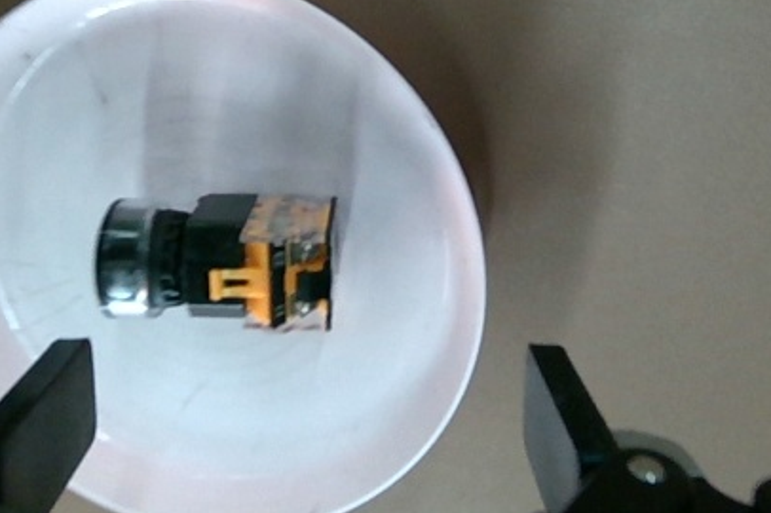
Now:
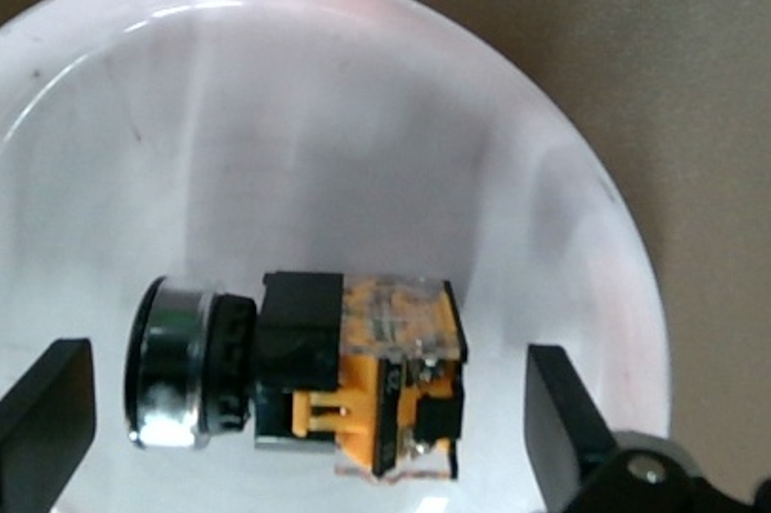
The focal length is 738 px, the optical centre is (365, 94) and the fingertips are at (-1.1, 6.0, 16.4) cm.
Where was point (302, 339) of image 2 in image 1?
[217, 235]
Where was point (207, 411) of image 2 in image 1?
[153, 288]
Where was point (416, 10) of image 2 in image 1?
[295, 0]
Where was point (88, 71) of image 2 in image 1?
[64, 52]
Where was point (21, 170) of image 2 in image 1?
[21, 126]
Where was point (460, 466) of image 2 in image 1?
[333, 320]
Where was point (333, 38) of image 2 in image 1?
[239, 22]
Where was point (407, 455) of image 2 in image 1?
[296, 314]
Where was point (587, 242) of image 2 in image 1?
[430, 165]
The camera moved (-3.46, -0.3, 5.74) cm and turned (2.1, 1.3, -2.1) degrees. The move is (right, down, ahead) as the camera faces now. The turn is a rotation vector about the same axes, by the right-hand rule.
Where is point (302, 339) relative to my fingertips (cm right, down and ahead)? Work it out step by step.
Same point in image 1: (217, 235)
Lens distortion: small
Without the rotation = (217, 235) rotated by (-2.1, -1.3, 2.1) degrees = (193, 258)
Disparity in x = 193 - 302 = -109 px
Pixels from centre = 193 - 365 = -172 px
Depth = (focal length · move right - pixels from centre · move ahead) / disparity = (738 · (-3.46) - (-172) · 5.74) / (-109) = (-2553.48 - (-987.28)) / (-109) = -1566.2 / (-109) = 14.4 cm
Right of the camera = (x - centre x) · depth / focal length = (302 - 365) · 14.4 / 738 = -1.2 cm
Down from the camera = (y - centre y) · depth / focal length = (339 - 94) · 14.4 / 738 = 4.8 cm
Offset = (right, down, depth) - fingertips = (-1.2, 4.8, 14.4) - (-1.1, 6.0, 16.4) = (-0.1, -1.2, -2.0) cm
Between the fingers? maybe
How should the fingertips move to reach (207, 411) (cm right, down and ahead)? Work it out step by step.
Same point in image 1: (153, 288)
Lens distortion: small
Without the rotation = (153, 288) rotated by (-2.1, -1.3, 2.1) degrees = (125, 310)
Disparity in y = 310 - 411 = -101 px
Pixels from centre = 310 - 94 = 216 px
Depth = (focal length · move down - pixels from centre · move ahead) / disparity = (738 · (-0.3) - 216 · 5.74) / (-101) = (-221.4 - 1239.84) / (-101) = -1461.24 / (-101) = 14.5 cm
Right of the camera = (x - centre x) · depth / focal length = (207 - 365) · 14.5 / 738 = -3.1 cm
Down from the camera = (y - centre y) · depth / focal length = (411 - 94) · 14.5 / 738 = 6.2 cm
Offset = (right, down, depth) - fingertips = (-3.1, 6.2, 14.5) - (-1.1, 6.0, 16.4) = (-2.0, 0.2, -1.9) cm
Between the fingers? maybe
